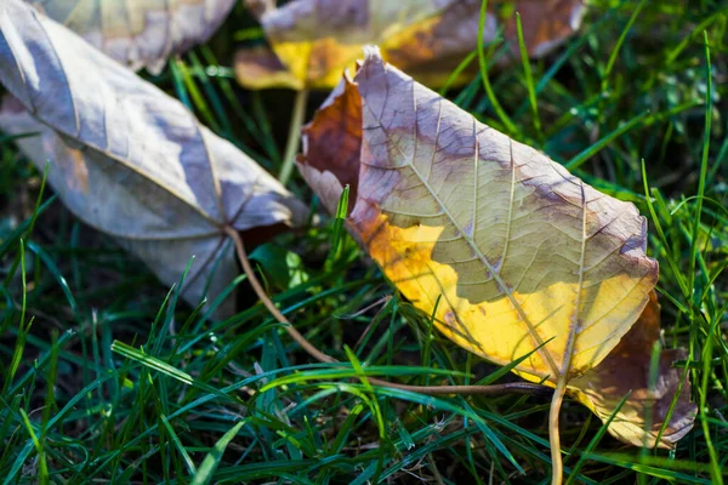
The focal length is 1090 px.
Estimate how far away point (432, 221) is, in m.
0.253
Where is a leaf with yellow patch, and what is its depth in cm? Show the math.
Location: (484, 233)
Endpoints: (328, 102), (677, 433)
Apparent size = √((677 - 328)² + (433 - 102)²) = 481 px
True size ≈ 11.0 cm
Distance = focal length · true size / apparent size = 1090 · 11.0 / 481 = 24.9 cm
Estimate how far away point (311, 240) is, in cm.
30.5
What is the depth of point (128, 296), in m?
0.315
